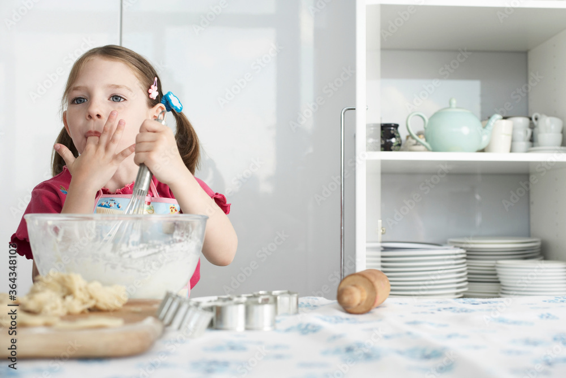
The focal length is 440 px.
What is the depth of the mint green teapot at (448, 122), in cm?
121.1
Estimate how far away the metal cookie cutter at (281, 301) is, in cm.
47.8
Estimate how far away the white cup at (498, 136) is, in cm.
125.3
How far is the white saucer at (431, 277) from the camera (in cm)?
118.6
